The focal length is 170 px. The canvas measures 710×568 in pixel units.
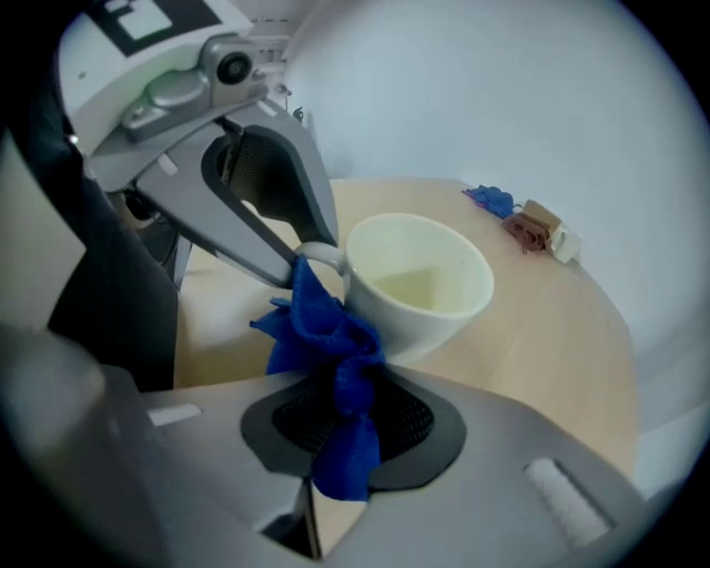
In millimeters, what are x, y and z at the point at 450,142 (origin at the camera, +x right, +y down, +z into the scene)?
(460, -681, 616)

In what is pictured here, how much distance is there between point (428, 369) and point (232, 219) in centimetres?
17.9

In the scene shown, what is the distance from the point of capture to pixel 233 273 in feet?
0.600

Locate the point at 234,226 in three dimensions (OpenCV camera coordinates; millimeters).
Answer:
(-58, -26, 67)

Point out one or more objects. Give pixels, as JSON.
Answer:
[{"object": "crumpled blue cloth", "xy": [326, 333]}, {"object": "mug", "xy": [417, 288]}]

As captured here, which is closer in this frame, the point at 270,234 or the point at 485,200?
the point at 270,234

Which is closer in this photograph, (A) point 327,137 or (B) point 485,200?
(B) point 485,200

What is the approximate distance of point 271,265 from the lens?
83 mm

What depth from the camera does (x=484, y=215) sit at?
1.290 ft

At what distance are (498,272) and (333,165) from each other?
213.4 centimetres

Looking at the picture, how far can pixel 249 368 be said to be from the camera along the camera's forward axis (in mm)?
120

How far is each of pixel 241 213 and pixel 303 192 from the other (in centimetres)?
4.0

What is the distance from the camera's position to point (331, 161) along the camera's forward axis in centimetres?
178.3

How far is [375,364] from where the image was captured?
0.322 ft

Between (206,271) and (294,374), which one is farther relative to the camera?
(206,271)

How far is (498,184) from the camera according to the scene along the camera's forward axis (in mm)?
516

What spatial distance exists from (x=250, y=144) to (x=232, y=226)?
53 mm

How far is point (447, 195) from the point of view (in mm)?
452
